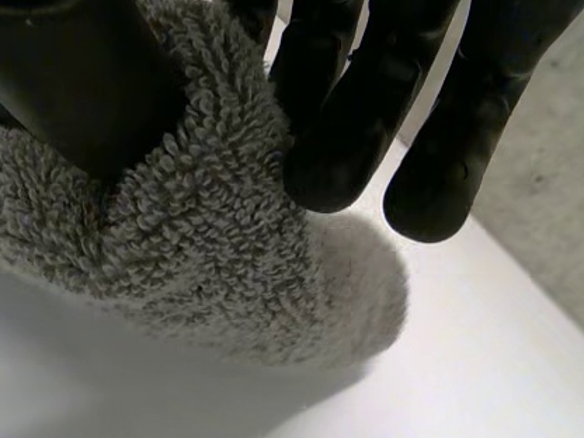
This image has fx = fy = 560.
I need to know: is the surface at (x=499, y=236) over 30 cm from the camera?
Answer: yes
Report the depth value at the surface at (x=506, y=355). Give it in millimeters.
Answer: about 459 mm
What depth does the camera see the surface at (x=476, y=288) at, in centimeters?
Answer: about 52 cm
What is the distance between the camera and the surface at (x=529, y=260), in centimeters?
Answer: about 62 cm
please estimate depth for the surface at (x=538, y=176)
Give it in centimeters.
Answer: about 61 cm
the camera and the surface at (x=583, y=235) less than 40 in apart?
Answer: yes
